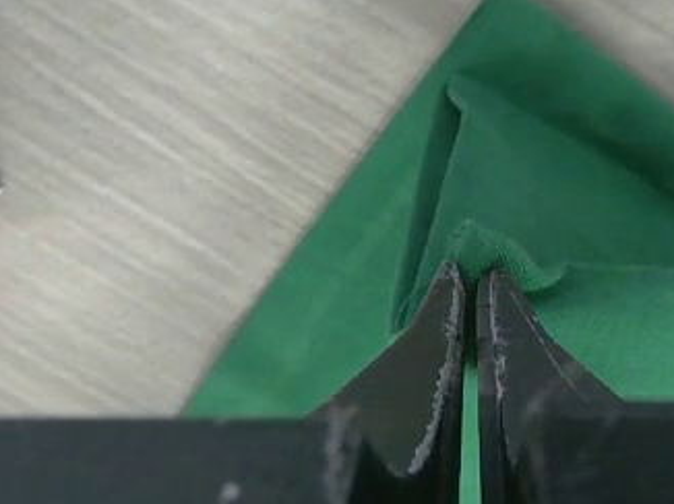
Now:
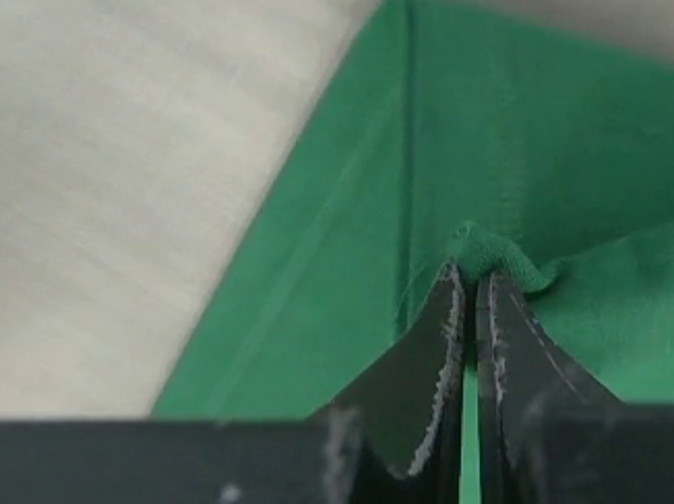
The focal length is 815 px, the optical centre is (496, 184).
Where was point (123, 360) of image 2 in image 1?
[179, 229]
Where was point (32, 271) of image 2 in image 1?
[93, 138]
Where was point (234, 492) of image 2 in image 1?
on the gripper
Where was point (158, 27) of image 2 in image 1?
out of view
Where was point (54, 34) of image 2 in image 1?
out of view
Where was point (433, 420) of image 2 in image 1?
on the gripper
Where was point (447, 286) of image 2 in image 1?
on the gripper
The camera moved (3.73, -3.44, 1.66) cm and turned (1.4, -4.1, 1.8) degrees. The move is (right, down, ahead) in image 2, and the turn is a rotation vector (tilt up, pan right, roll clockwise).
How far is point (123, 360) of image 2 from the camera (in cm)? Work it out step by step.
In image 1: (179, 229)
Lens distortion: small
Corrected for the turn = (179, 229) rotated by (-1.4, 4.1, -1.8) degrees = (246, 256)
Parallax in x = 246 - 123 = 123 px
Pixels from centre = 246 - 496 = -250 px
Depth = (focal length * move right - pixels from centre * move ahead) / parallax = (815 * 3.73 - (-250) * 1.66) / 123 = (3039.95 - (-415)) / 123 = 3454.95 / 123 = 28.1 cm
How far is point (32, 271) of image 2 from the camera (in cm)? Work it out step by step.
In image 1: (93, 138)
Lens distortion: small
Corrected for the turn = (93, 138) rotated by (-1.4, 4.1, -1.8) degrees = (163, 170)
Parallax in x = 163 - 32 = 131 px
Pixels from centre = 163 - 496 = -333 px
Depth = (focal length * move right - pixels from centre * move ahead) / parallax = (815 * 3.73 - (-333) * 1.66) / 131 = (3039.95 - (-552.78)) / 131 = 3592.73 / 131 = 27.4 cm
